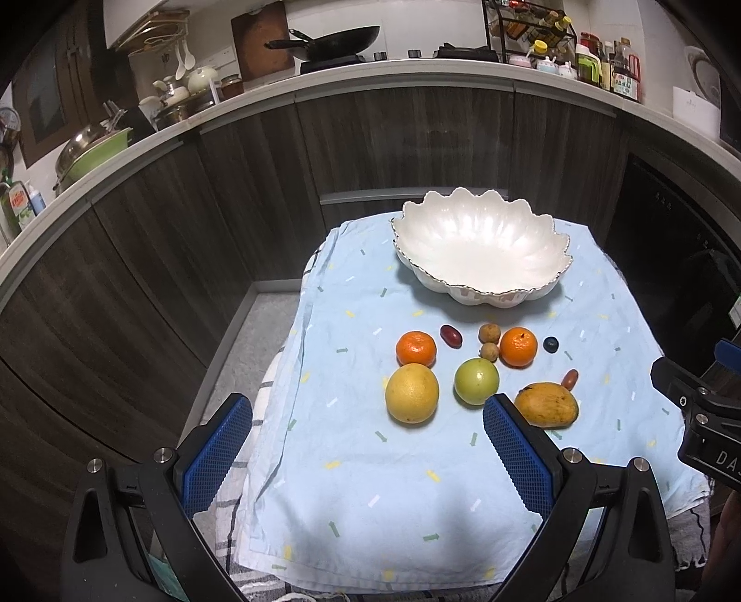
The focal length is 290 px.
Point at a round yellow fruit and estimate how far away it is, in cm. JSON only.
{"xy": [412, 389], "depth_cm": 25.4}
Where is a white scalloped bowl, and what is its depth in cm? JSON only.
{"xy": [477, 249], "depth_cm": 45.7}
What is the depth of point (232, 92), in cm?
85.4
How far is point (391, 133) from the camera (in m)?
0.649
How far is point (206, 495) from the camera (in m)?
0.063
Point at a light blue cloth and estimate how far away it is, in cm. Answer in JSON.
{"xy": [361, 502], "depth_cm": 22.7}
